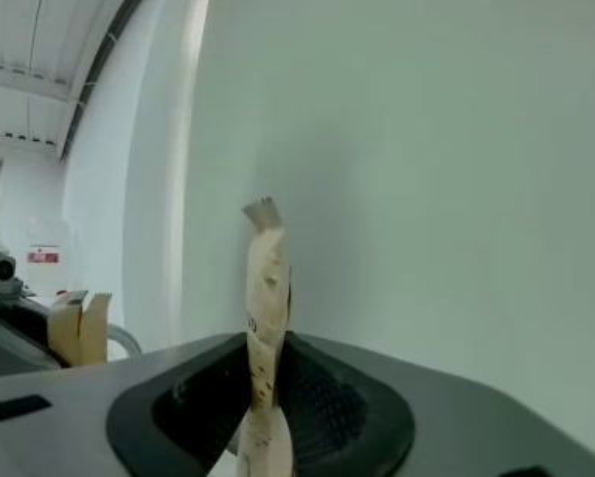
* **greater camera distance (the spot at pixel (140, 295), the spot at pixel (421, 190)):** the spot at pixel (140, 295)
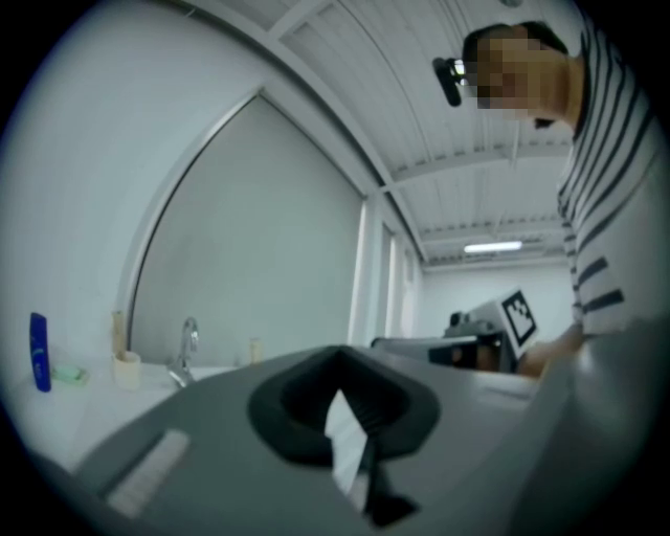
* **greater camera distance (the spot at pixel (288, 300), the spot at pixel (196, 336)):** the spot at pixel (288, 300)
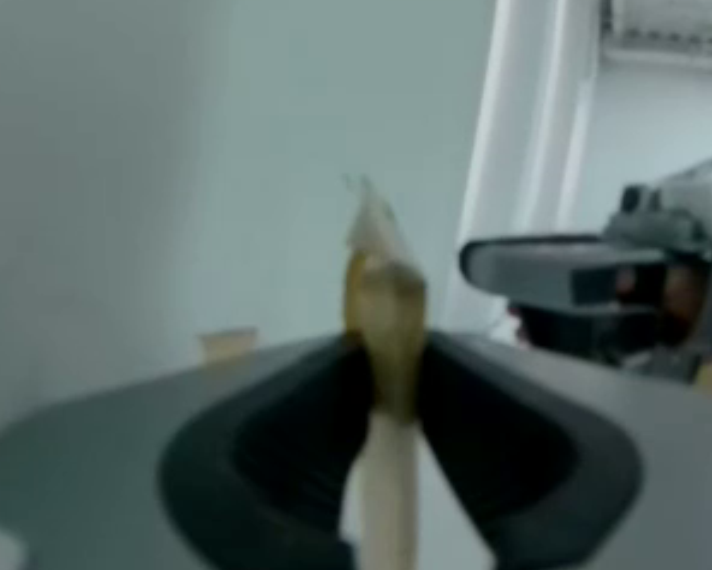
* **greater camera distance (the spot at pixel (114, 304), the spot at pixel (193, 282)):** the spot at pixel (193, 282)
